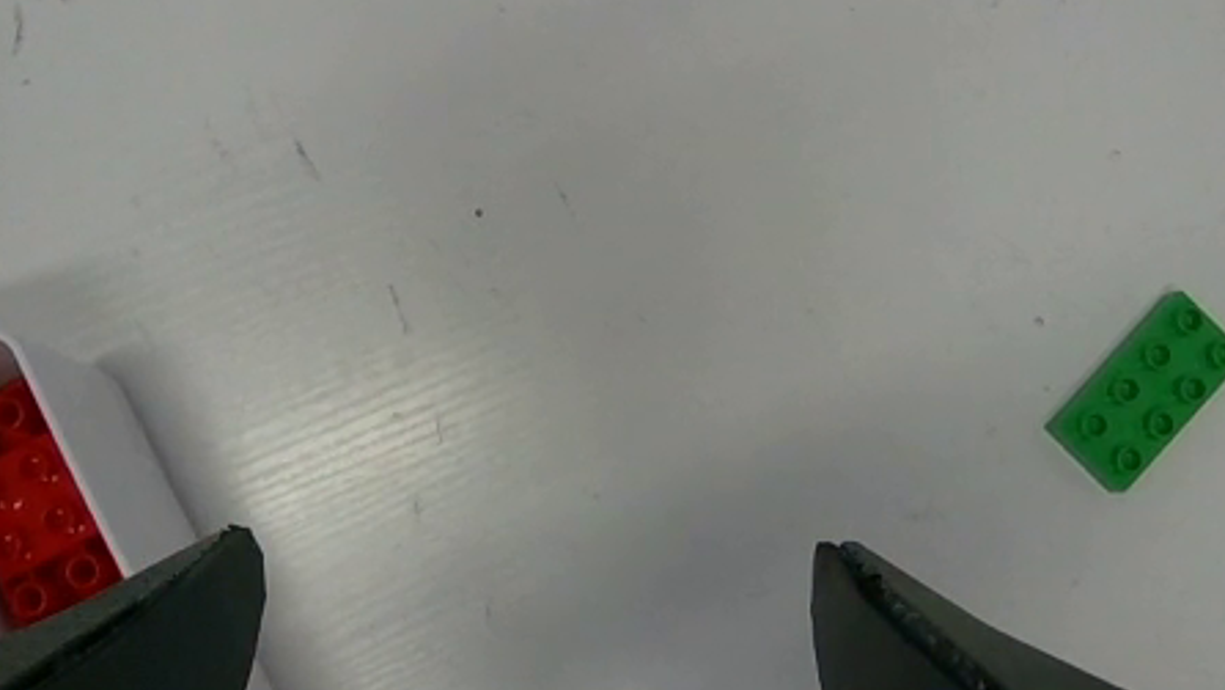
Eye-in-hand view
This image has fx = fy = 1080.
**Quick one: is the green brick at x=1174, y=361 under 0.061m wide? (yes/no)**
yes

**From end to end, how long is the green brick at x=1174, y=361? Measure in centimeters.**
I'd put the green brick at x=1174, y=361 at 6.6cm.

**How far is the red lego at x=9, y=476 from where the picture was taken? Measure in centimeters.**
About 29.2cm.

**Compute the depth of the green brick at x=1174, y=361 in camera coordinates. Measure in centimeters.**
Looks like 35.3cm.

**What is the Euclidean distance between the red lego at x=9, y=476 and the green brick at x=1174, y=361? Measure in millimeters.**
Straight line: 359mm.

